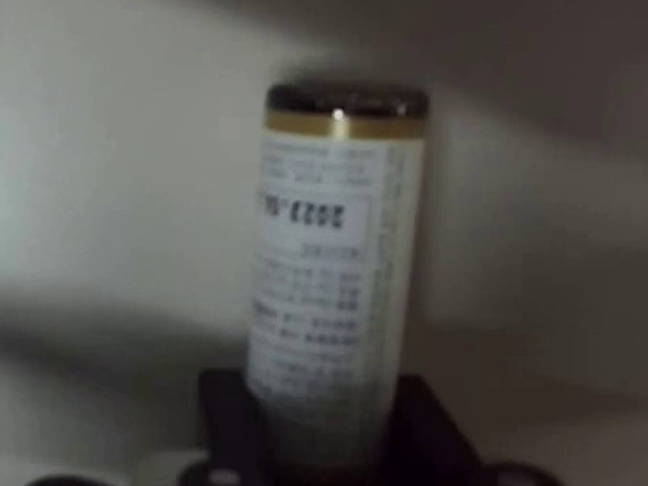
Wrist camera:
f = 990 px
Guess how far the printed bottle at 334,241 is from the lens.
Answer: about 146 millimeters
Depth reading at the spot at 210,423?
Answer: about 146 millimeters
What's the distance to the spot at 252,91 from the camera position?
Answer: about 167 millimeters
